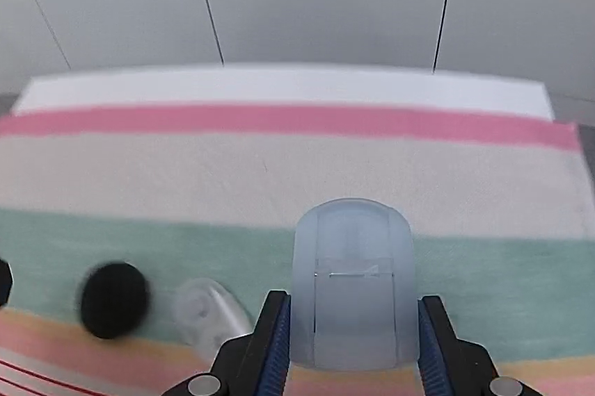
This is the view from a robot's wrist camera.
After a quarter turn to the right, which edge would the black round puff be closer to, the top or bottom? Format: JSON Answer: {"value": "top"}
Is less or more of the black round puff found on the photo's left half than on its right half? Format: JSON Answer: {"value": "more"}
